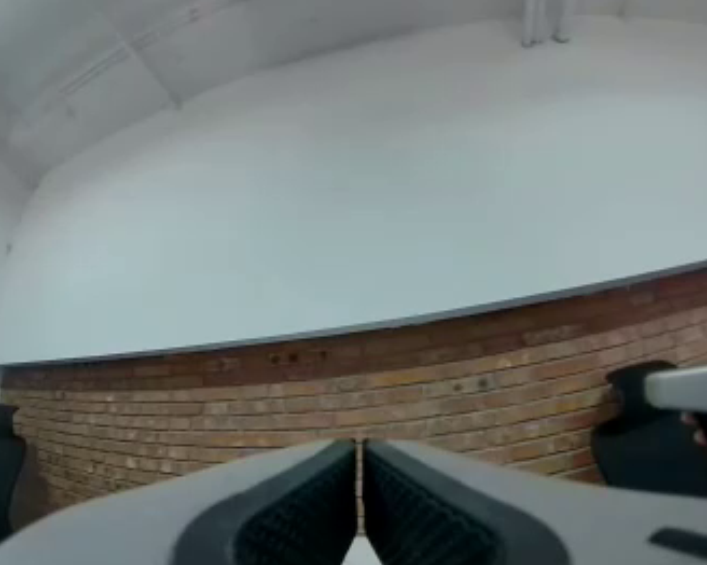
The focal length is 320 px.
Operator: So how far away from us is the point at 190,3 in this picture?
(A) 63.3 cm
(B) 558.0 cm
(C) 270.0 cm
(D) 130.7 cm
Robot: (D)
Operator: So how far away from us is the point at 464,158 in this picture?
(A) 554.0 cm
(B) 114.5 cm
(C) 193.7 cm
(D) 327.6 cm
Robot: (B)
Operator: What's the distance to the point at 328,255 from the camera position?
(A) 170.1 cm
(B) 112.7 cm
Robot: (B)
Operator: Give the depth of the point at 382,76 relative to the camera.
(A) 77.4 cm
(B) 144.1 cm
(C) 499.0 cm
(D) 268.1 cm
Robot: (B)
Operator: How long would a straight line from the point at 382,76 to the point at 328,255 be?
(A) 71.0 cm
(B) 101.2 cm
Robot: (B)
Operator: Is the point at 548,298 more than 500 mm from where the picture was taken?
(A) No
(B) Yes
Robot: (B)
